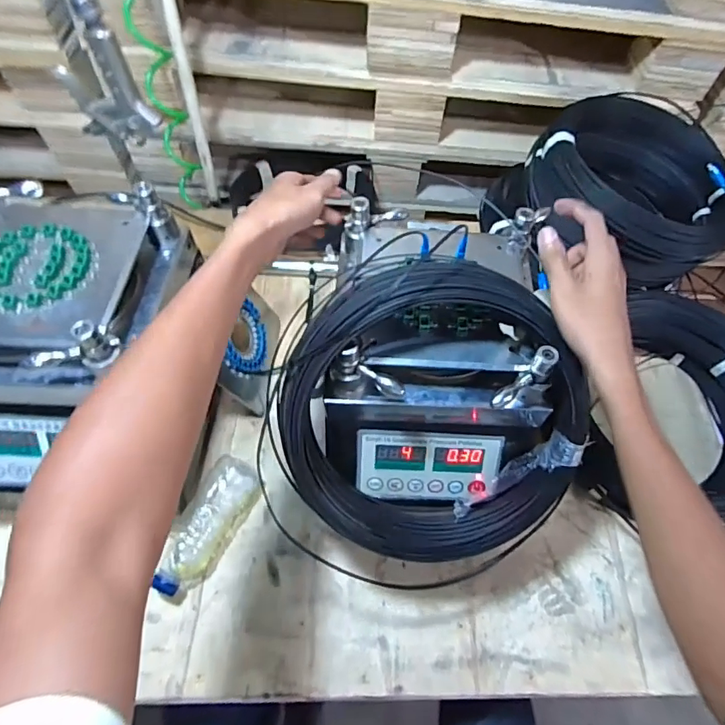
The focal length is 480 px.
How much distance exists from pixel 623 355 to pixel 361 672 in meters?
0.447

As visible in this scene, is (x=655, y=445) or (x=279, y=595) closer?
(x=655, y=445)

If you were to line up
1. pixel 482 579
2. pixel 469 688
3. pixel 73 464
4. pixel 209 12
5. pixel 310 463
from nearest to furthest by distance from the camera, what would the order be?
pixel 73 464 < pixel 310 463 < pixel 469 688 < pixel 482 579 < pixel 209 12

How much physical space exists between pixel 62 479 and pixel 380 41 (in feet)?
2.498

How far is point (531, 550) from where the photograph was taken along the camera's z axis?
0.607m

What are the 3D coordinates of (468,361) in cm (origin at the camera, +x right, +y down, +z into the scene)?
(10.1, -0.1, 44.2)

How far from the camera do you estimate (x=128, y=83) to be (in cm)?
48.3

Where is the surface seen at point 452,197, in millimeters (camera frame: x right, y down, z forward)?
(197, -352, 1010)

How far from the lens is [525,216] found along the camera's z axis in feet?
1.614

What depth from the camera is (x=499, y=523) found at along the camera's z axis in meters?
0.489

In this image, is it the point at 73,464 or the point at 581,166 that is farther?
the point at 581,166

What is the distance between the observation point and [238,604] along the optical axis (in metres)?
0.587

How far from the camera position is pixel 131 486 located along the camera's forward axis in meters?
0.285

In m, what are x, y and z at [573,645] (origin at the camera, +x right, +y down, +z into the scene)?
(0.253, 0.336, 0.555)

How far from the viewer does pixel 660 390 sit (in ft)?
2.399

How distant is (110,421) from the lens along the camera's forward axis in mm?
293

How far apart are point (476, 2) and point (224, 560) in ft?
2.782

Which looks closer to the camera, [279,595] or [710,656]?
[710,656]

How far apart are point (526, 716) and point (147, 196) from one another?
2.583 feet

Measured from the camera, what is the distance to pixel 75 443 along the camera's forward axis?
0.281 m

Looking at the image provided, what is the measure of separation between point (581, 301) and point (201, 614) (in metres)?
0.540

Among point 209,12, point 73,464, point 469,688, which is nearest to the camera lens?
point 73,464

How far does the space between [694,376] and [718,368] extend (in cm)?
6.2
